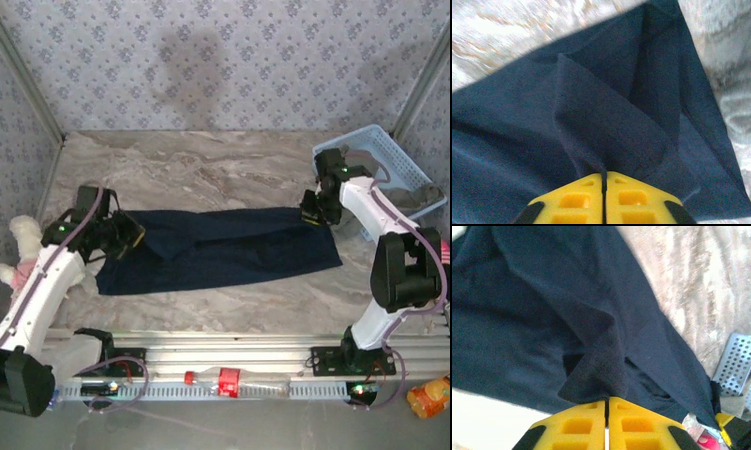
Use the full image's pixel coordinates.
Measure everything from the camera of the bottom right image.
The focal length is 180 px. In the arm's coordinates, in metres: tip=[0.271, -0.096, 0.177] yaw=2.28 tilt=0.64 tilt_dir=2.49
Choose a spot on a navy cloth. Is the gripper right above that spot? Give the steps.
Navy cloth: pixel (592, 375)
Going straight down, the gripper lands at: (594, 396)
Error right in the image ≈ 0.001 m
Error up in the image ≈ 0.011 m
Image right, in the arm's axes = (cos(yaw), sin(yaw)) = (cos(2.28), sin(2.28)) = (-0.651, 0.759)
Image up, in the arm's axes = (-sin(yaw), cos(yaw)) = (-0.759, -0.651)
Move = error right × image right + error up × image up = 0.001 × (-0.651, 0.759) + 0.011 × (-0.759, -0.651) = (-0.009, -0.006) m
Goal = tip + move = (0.271, -0.096) + (-0.009, -0.006) = (0.262, -0.102) m
Length of the move = √((-0.009)² + (-0.006)²) = 0.011 m
Lined up (within 0.02 m)? 0.011 < 0.02, so yes
